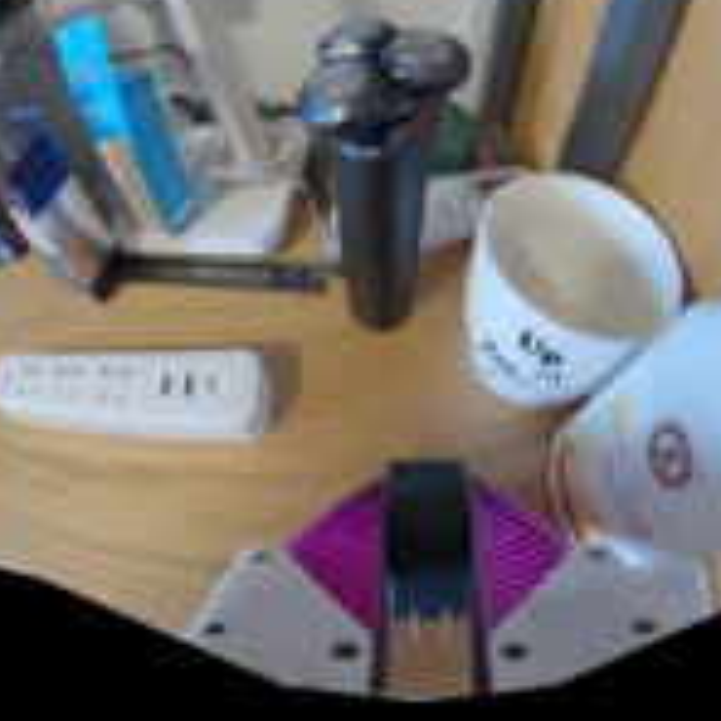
1. depth of the spot at pixel (202, 148)
(A) 0.47 m
(B) 0.30 m
B
2. Let me know the depth of the spot at pixel (353, 265).
(A) 0.36 m
(B) 0.20 m
B
3. what is distance of the spot at pixel (221, 231) to the camera
(A) 0.26 m
(B) 0.15 m
A
4. the spot at pixel (699, 392) vs the spot at pixel (621, 104), which is further away
(A) the spot at pixel (621, 104)
(B) the spot at pixel (699, 392)
A
5. Give the depth of the spot at pixel (489, 168) relative to the camera.
(A) 0.48 m
(B) 0.31 m
(C) 0.20 m
B
6. What's the z-distance of the spot at pixel (177, 358) from the camera?
(A) 1.02 m
(B) 0.21 m
(C) 0.47 m
B
7. Straight-line distance, the spot at pixel (621, 104) to the spot at pixel (699, 392)?
(A) 0.15 m
(B) 0.24 m
A
